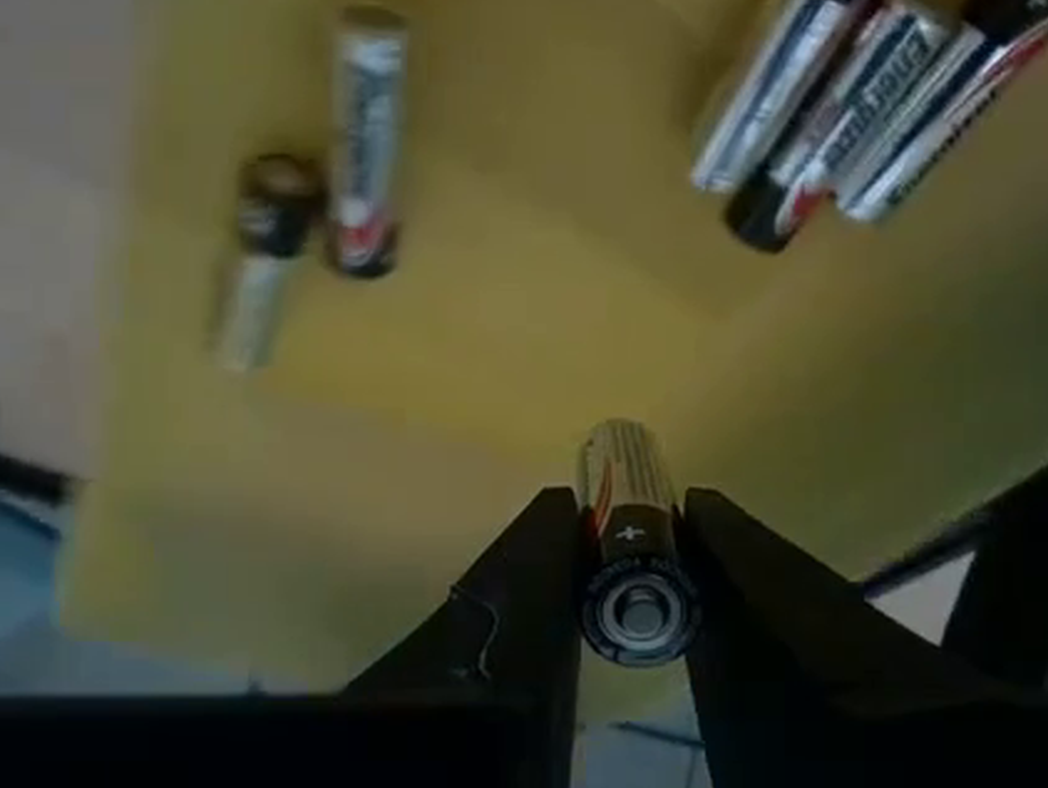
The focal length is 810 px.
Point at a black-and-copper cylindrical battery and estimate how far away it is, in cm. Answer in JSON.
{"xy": [636, 600], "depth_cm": 8.2}
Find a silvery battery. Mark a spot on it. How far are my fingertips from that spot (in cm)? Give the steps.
Where the fingertips would meet: at (631, 515), depth ~ 10.9 cm
Silvery battery: at (373, 38), depth ~ 12.6 cm
Ahead = object depth - fingertip depth = 12.6 - 10.9 = 1.7 cm
Right of the fingertips ~ -3.9 cm
Down from the fingertips ~ -7.2 cm
Total distance = sqrt(ahead**2 + right**2 + down**2) = sqrt(1.7**2 + (-3.9)**2 + (-7.2)**2) = 8.4 cm
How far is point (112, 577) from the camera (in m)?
0.151
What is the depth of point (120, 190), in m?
0.161
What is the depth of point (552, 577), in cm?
7.5
